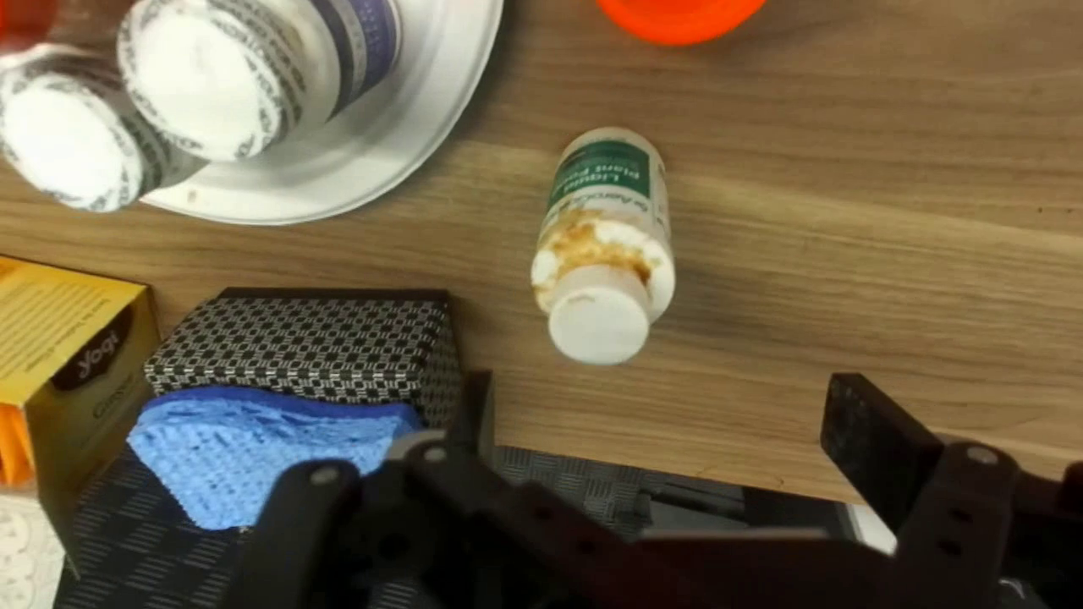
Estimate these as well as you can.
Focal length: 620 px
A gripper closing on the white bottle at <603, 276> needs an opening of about 3.8 cm.
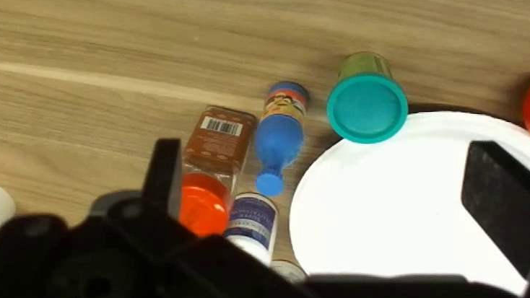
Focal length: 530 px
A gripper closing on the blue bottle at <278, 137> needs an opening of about 3.2 cm.
